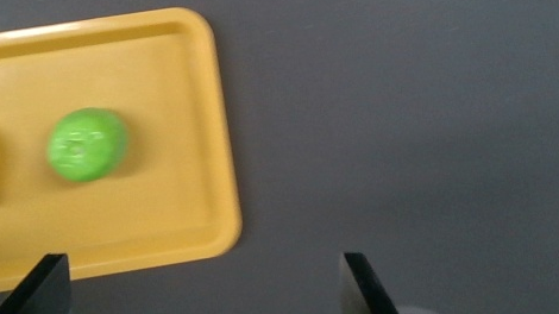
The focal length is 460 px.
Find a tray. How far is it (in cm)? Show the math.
Pixel: (167, 209)
Opposite edges: (40, 28), (80, 278)
Size in pixels = √((80 - 40)² + (278 - 28)²) = 253 px
Actual size ≈ 26.1 cm
Depth = focal length × actual size / size in pixels = 460 × 26.1 / 253 = 47.5 cm
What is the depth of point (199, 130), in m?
0.50
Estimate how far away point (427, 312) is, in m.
0.52
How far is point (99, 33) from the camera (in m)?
0.47
